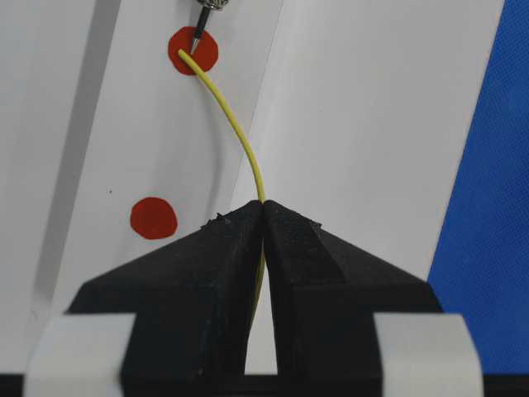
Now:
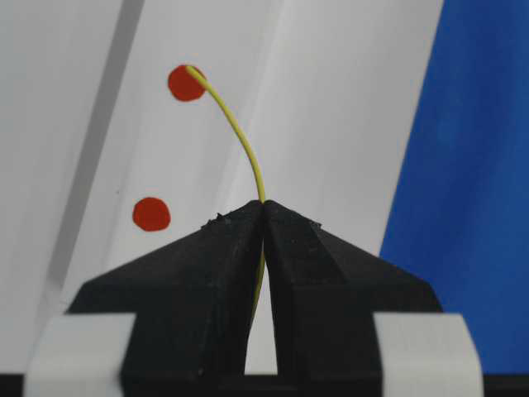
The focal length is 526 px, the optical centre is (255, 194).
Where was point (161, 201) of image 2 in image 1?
[165, 202]
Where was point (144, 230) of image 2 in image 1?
[145, 237]
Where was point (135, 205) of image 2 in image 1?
[133, 207]
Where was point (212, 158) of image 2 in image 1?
[226, 147]
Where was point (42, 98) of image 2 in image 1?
[14, 72]
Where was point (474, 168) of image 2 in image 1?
out of view
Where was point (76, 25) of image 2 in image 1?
out of view
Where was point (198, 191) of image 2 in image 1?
[211, 188]
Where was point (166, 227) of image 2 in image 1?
[172, 233]
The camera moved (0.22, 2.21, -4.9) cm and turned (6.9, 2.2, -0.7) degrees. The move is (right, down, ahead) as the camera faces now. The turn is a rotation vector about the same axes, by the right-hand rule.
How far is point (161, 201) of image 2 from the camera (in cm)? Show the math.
In image 1: (165, 202)
Lens distortion: small
With the camera's turn undone = (165, 202) rotated by (-6.9, -2.2, 0.7) degrees = (143, 265)
Parallax in y = 265 - 201 = 64 px
Pixels from centre = 265 - 194 = 71 px
Depth = (focal length * move down - pixels from centre * move ahead) / parallax = (526 * 2.21 - 71 * (-4.9)) / 64 = (1162.46 - (-347.9)) / 64 = 1510.36 / 64 = 23.6 cm
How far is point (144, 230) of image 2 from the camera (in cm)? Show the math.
In image 1: (145, 237)
Lens distortion: small
With the camera's turn undone = (145, 237) rotated by (-6.9, -2.2, 0.7) degrees = (121, 301)
Parallax in y = 301 - 230 = 71 px
Pixels from centre = 301 - 194 = 107 px
Depth = (focal length * move down - pixels from centre * move ahead) / parallax = (526 * 2.21 - 107 * (-4.9)) / 71 = (1162.46 - (-524.3)) / 71 = 1686.76 / 71 = 23.8 cm
